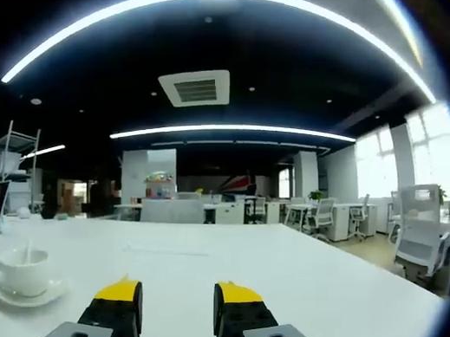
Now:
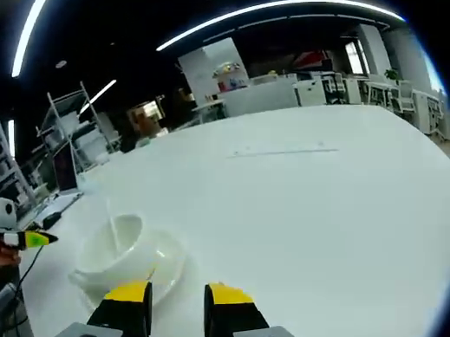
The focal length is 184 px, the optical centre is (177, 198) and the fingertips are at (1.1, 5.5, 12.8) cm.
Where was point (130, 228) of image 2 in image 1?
[39, 256]
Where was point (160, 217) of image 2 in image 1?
[61, 272]
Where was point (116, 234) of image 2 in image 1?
[29, 256]
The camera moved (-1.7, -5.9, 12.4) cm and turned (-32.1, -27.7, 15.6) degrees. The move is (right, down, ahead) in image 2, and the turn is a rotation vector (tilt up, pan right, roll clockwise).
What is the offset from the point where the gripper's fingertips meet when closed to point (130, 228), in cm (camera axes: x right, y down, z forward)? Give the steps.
Same point in image 1: (39, 256)
Lens distortion: too large to triangulate
Estimated depth ≈ 22.6 cm
Right of the camera ≈ -6.0 cm
Down from the camera ≈ 3.9 cm
From the fingertips = (right, down, depth) - fingertips = (-6.0, 3.9, 22.6) - (1.1, 5.5, 12.8) = (-7.1, -1.6, 9.8) cm
If I closed now, would that point be between the fingertips? no
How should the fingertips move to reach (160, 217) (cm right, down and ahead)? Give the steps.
Same point in image 1: (61, 272)
Lens distortion: too large to triangulate
Estimated depth ≈ 33.7 cm
Right of the camera = (x - centre x) · depth / focal length = (160 - 177) · 33.7 / 184 = -3.1 cm
Down from the camera = (y - centre y) · depth / focal length = (217 - 198) · 33.7 / 184 = 3.5 cm
From the fingertips = (right, down, depth) - fingertips = (-3.1, 3.5, 33.7) - (1.1, 5.5, 12.8) = (-4.2, -2.0, 20.9) cm
If I closed now, would that point be between the fingertips? no
